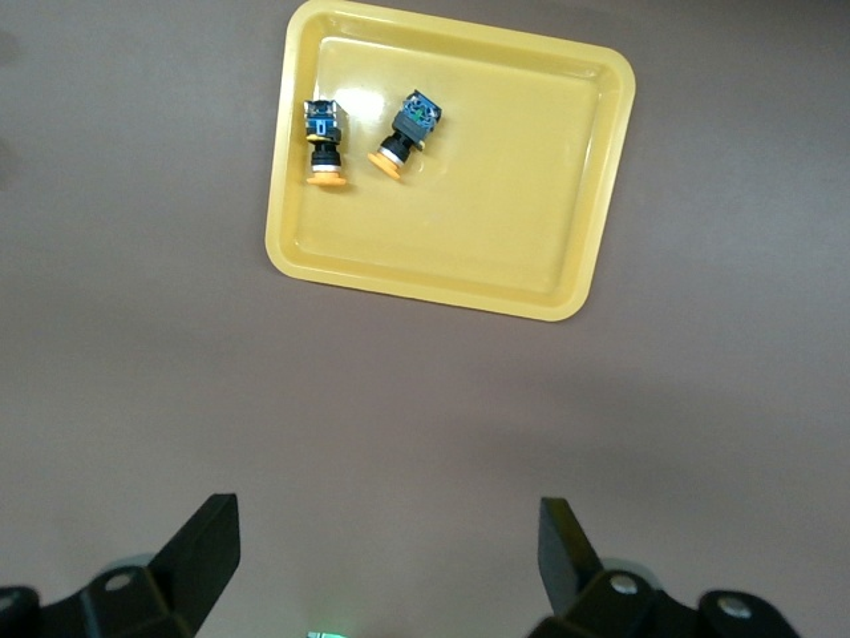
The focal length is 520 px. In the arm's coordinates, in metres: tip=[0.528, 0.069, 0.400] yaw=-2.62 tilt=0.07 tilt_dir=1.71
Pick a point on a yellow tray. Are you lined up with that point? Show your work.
Yellow tray: pixel (492, 222)
Spot straight below the gripper: (424, 309)
Gap right in the image ≈ 0.073 m
Gap up in the image ≈ 0.092 m
Image right, in the arm's axes = (cos(yaw), sin(yaw)) = (cos(-2.62), sin(-2.62)) = (-0.867, -0.498)
Image up, in the arm's axes = (-sin(yaw), cos(yaw)) = (0.498, -0.867)
Move = gap right × image right + gap up × image up = 0.073 × (-0.867, -0.498) + 0.092 × (0.498, -0.867) = (-0.017, -0.116) m
New position = tip + move = (0.528, 0.069) + (-0.017, -0.116) = (0.511, -0.047) m
Length of the move = √((-0.017)² + (-0.116)²) = 0.117 m
Lined up (within 0.02 m)? 0.117 ≥ 0.02, so no
